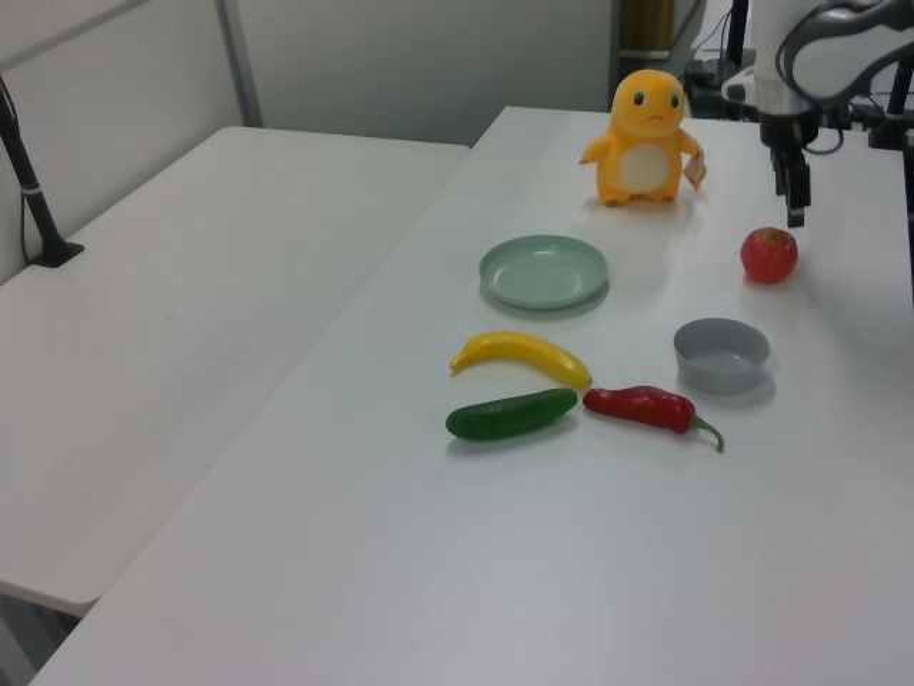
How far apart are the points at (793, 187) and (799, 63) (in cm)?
21.7
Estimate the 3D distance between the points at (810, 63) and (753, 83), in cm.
17.1
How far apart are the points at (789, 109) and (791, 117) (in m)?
0.05
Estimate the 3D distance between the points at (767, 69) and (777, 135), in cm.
9.4
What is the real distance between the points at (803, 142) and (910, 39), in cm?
24.8
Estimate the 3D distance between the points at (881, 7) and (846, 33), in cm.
4.1
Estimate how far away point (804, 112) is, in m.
1.16
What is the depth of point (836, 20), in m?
0.97
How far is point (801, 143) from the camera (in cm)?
116.5
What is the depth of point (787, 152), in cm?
117.4
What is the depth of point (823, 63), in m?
0.97
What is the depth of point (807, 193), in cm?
117.1
